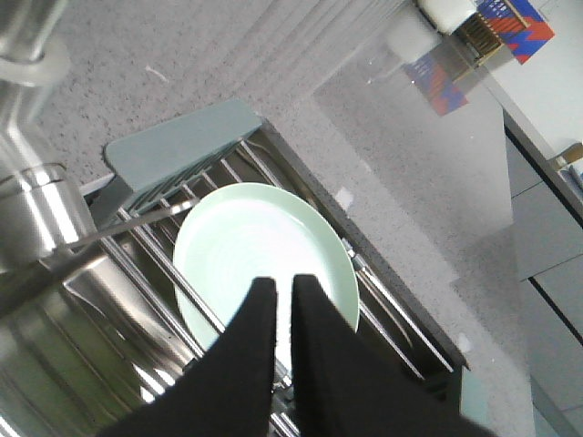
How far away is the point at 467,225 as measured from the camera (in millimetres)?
718

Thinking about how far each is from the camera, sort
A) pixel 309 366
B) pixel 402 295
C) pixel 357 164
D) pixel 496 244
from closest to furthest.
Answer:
pixel 309 366
pixel 402 295
pixel 357 164
pixel 496 244

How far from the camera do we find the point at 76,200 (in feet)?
0.592

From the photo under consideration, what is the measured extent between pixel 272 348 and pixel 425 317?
1.391 feet

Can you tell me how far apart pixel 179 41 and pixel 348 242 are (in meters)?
0.254

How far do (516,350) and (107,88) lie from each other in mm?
566

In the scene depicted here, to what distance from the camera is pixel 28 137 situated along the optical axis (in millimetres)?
179

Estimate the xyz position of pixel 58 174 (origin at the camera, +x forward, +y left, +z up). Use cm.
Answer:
(18.0, 8.6, 1.1)

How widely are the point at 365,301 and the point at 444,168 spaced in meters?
0.425

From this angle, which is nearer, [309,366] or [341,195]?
[309,366]

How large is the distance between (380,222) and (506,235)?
456 millimetres

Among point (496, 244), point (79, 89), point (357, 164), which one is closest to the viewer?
point (79, 89)

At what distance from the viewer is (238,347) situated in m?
0.082

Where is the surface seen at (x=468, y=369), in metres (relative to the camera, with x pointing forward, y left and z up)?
(0.466, -0.198, -0.171)

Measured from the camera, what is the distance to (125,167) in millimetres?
285

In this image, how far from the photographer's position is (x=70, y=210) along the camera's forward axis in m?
0.175

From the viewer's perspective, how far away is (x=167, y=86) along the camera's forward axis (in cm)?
36.9

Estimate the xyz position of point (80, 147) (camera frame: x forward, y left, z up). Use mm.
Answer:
(274, 118, 34)

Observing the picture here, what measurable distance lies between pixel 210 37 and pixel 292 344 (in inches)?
16.71

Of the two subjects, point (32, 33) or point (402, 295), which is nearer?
point (32, 33)

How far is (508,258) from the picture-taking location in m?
0.773

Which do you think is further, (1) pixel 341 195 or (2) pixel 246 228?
(1) pixel 341 195

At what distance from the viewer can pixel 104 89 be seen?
0.316 meters
